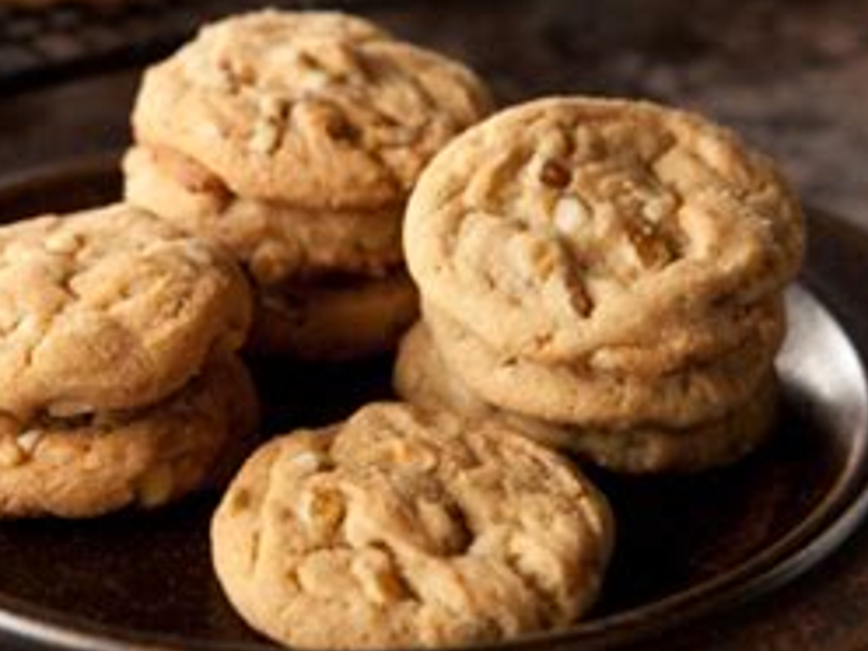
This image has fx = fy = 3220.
Q1. is the stack of cookies @ 603,281 over 0.1 metres wide
A1. No.

Q2. Looking at this photo, what's the depth of the cookie @ 407,533?
A2. Estimated at 0.510 metres.

Q3. Check the length of the cookie @ 407,533.
A3. I'd guess 0.063 metres.

